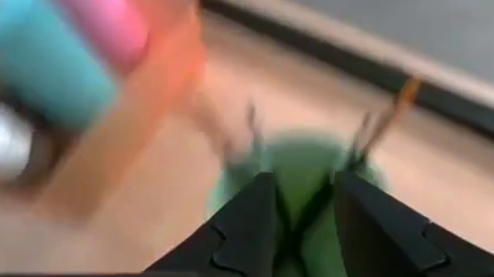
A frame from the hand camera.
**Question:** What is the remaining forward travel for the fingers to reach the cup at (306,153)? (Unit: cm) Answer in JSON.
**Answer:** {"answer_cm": 7.8}

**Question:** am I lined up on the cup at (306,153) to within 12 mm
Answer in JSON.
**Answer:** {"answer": false}

